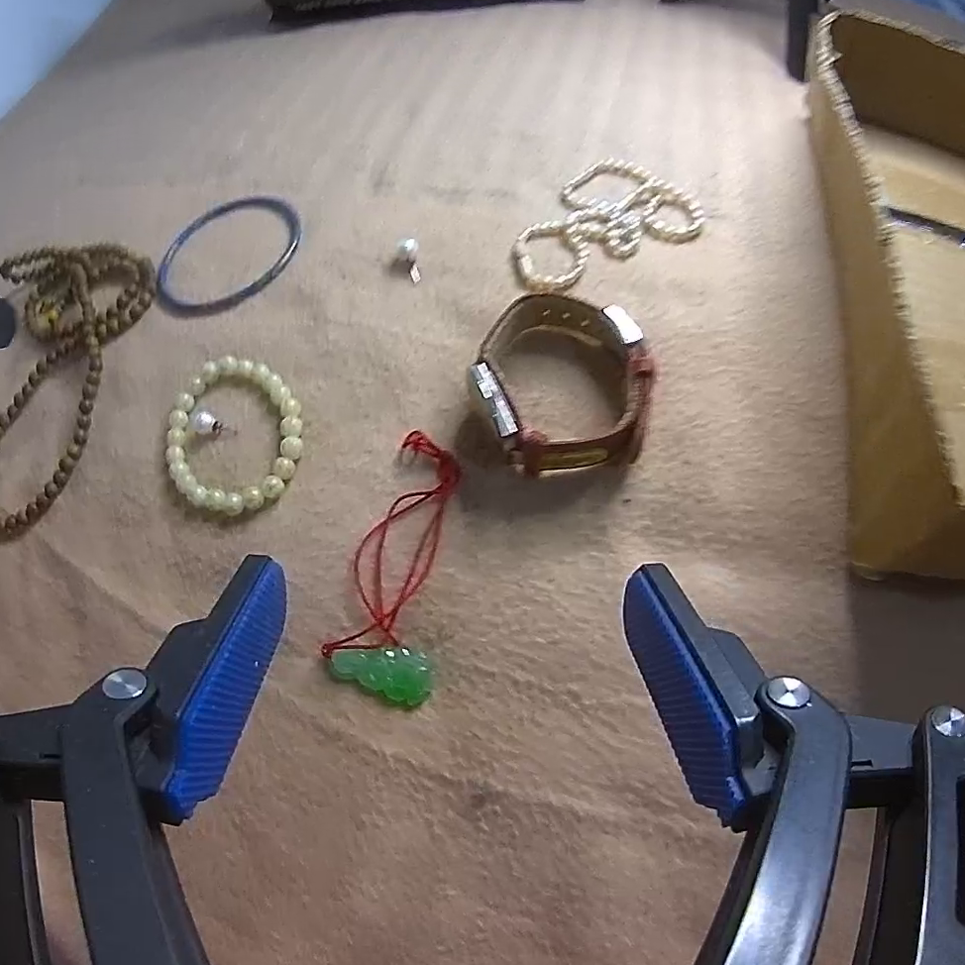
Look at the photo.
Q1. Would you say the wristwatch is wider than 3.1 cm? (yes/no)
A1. Yes.

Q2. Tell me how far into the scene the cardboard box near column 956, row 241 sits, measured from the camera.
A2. ~20.2 cm.

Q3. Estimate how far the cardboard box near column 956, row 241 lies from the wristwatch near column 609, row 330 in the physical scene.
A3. ~19.0 cm.

